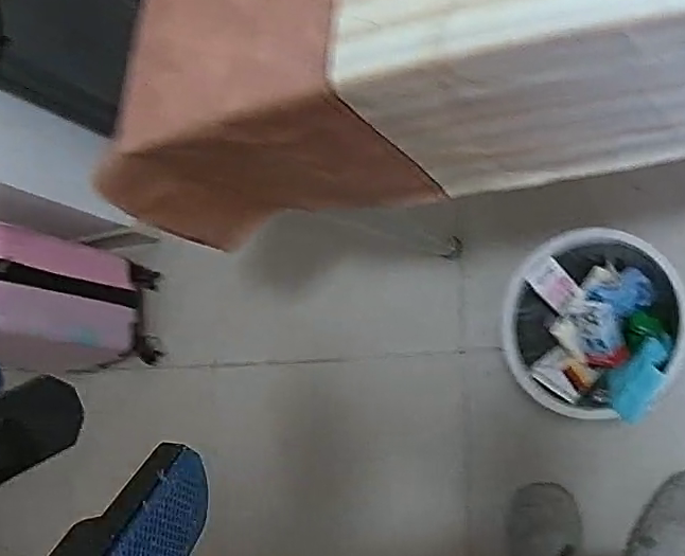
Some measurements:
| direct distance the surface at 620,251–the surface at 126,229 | 1168mm |
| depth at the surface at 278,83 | 525mm |
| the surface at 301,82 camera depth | 512mm |
